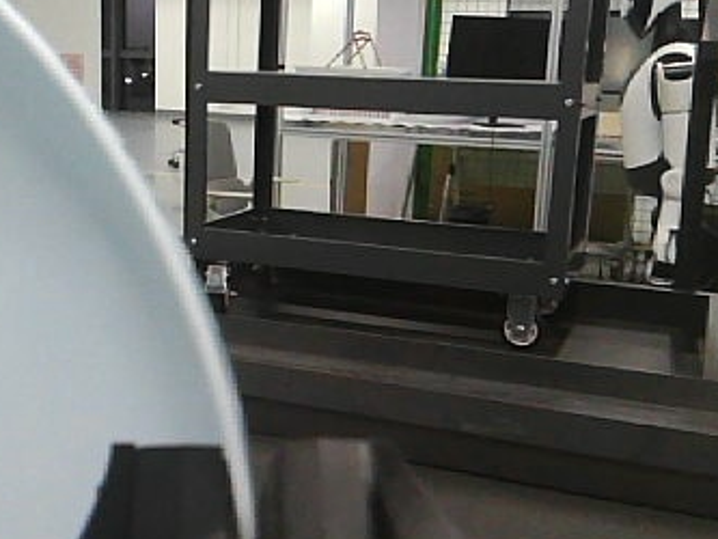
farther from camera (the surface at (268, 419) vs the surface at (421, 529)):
the surface at (268, 419)
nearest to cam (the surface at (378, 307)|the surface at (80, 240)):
the surface at (80, 240)
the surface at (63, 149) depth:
5 inches
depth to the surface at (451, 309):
77 inches
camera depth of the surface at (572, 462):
41 inches
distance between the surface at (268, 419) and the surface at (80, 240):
40 inches
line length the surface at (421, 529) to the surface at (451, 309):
73 inches
